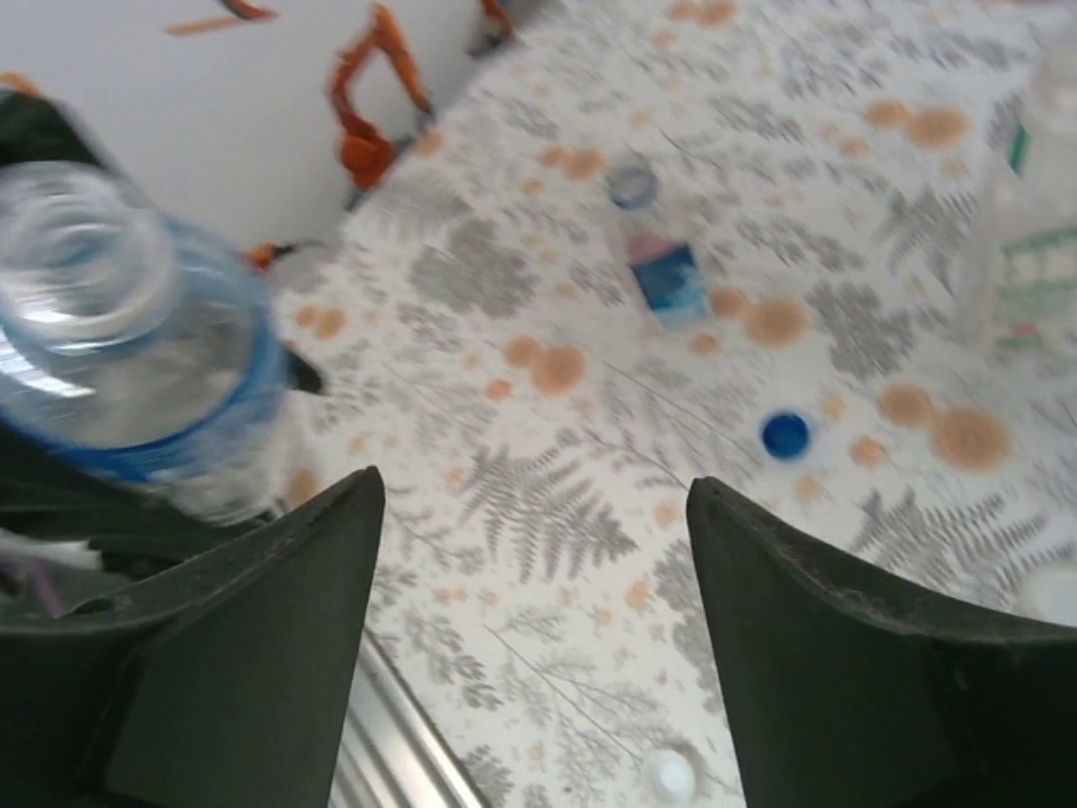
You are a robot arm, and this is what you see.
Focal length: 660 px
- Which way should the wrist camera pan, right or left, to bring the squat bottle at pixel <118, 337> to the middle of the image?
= left
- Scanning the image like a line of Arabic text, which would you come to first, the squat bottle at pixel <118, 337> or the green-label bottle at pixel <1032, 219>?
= the green-label bottle
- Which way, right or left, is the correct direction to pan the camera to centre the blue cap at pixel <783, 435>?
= right
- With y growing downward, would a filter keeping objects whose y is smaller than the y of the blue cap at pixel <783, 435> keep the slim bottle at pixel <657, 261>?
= yes
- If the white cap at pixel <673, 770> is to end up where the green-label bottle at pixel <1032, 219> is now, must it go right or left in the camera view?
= right
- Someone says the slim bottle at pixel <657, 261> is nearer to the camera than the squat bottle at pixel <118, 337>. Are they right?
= no
